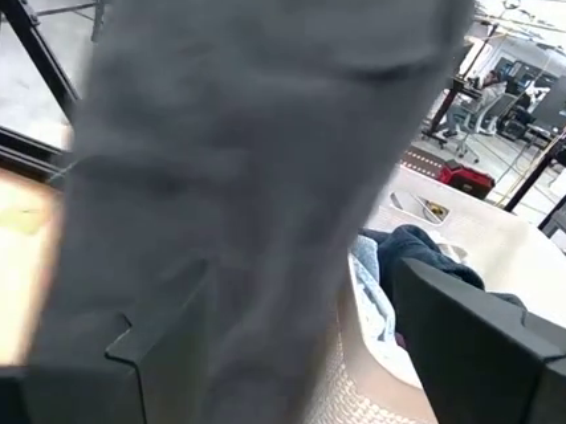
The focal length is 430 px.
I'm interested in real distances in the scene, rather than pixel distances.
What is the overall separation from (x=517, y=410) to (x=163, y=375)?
0.179ft

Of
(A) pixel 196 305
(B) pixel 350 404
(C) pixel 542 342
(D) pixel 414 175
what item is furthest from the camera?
(D) pixel 414 175

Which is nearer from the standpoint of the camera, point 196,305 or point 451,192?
point 196,305

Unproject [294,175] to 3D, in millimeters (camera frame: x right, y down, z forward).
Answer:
(4, -12, 137)

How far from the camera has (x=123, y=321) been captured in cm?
7.0

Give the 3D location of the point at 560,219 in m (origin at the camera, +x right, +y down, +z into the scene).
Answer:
(2.241, 0.059, 3.572)

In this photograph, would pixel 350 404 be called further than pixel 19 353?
No

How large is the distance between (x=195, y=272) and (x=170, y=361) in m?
0.024

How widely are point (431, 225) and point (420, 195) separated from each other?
0.045 meters

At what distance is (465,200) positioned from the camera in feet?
1.836

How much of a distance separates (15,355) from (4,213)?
0.208 metres

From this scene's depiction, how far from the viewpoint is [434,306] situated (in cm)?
8.6

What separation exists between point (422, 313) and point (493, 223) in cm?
53.9

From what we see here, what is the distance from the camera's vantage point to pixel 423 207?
55.8cm

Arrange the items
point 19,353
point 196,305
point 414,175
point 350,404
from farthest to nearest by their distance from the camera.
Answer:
point 414,175 → point 19,353 → point 350,404 → point 196,305

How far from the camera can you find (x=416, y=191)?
551mm

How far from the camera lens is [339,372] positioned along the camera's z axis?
0.238 m

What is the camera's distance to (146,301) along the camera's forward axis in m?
0.078

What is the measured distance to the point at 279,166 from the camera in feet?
0.447

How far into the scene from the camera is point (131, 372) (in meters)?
0.058

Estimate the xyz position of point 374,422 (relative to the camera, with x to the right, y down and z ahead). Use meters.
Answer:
(0.048, 0.112, 0.230)

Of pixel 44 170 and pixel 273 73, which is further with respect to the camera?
pixel 44 170

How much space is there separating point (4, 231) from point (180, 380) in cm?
49.2
